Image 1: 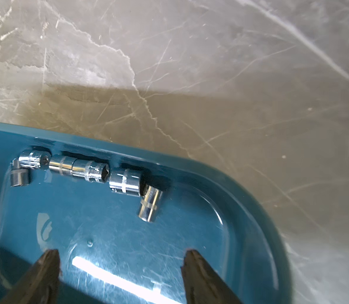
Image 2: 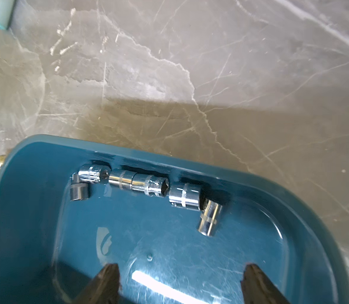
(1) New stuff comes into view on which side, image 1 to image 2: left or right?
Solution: left
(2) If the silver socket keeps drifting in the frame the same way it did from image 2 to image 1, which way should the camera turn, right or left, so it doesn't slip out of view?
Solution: left
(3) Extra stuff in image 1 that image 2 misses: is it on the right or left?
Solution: right
